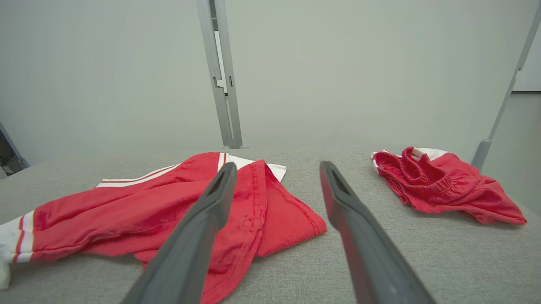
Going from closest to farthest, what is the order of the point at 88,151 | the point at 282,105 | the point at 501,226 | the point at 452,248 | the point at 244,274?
the point at 244,274
the point at 452,248
the point at 501,226
the point at 282,105
the point at 88,151

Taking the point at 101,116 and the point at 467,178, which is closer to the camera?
the point at 467,178

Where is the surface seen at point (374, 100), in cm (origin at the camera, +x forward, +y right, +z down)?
(72.8, 36.8, -17.7)

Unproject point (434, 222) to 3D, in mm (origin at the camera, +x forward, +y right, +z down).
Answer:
(265, 214, 93)

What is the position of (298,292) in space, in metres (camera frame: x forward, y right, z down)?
(0.199, 0.028, 0.137)

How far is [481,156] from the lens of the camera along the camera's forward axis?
2.619 feet

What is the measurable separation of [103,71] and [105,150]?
32.9 cm

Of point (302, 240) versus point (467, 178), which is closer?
point (302, 240)

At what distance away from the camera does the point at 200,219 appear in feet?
0.244

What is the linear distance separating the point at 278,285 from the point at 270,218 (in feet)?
0.233

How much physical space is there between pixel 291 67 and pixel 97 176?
603 millimetres

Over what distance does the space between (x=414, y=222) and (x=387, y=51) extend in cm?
60.3

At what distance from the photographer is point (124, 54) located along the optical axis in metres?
0.697

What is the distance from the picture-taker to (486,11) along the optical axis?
0.600 meters

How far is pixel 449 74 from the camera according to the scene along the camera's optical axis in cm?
68.3

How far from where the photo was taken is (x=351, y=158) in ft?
1.396

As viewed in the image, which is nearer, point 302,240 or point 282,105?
point 302,240

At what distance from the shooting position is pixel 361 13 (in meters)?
0.617

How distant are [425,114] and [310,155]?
58.3cm

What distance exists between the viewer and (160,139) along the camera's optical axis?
831mm

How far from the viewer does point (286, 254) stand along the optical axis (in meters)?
0.234

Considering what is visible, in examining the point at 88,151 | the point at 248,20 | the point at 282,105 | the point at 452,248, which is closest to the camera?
the point at 452,248

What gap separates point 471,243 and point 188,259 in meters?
0.323
